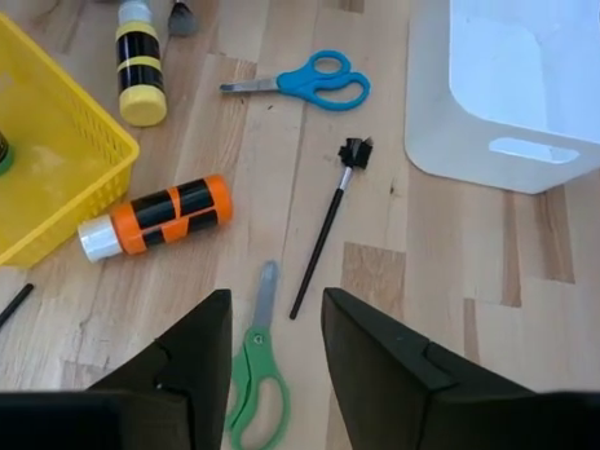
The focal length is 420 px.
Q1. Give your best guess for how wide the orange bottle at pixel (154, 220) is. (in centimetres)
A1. roughly 3.2 cm

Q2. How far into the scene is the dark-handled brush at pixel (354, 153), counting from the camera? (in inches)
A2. roughly 12.8 in

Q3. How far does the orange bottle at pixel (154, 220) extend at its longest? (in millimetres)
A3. roughly 98 mm

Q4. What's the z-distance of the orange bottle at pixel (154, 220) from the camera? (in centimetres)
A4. roughly 26.6 cm

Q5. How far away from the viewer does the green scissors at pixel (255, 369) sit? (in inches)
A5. roughly 10.6 in

